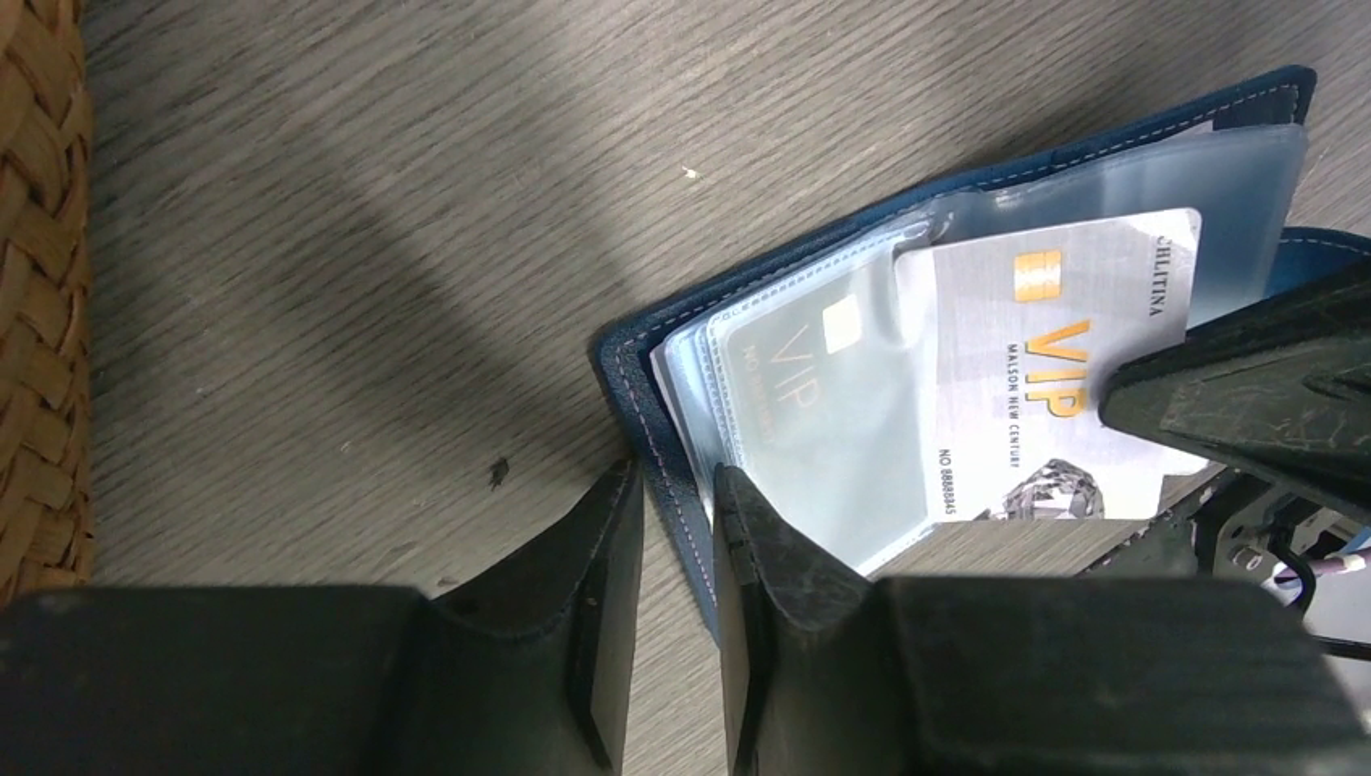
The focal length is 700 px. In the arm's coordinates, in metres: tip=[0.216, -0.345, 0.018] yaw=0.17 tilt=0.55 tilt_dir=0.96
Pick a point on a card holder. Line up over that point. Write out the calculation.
Card holder: at (1268, 101)
Spot straight below the gripper: (671, 475)
Gap right in the image ≈ 0.129 m
Gap up in the image ≈ 0.071 m
Image right, in the arm's axes = (cos(yaw), sin(yaw)) = (cos(0.17), sin(0.17)) = (0.986, 0.169)
Image up, in the arm's axes = (-sin(yaw), cos(yaw)) = (-0.169, 0.986)
Move = gap right × image right + gap up × image up = 0.129 × (0.986, 0.169) + 0.071 × (-0.169, 0.986) = (0.115, 0.092) m
Target = tip + move = (0.216, -0.345) + (0.115, 0.092) = (0.331, -0.253) m
Distance to move = √(0.115² + 0.092²) = 0.147 m
Lined up already (within 0.02 m)? 0.147 ≥ 0.02, so no
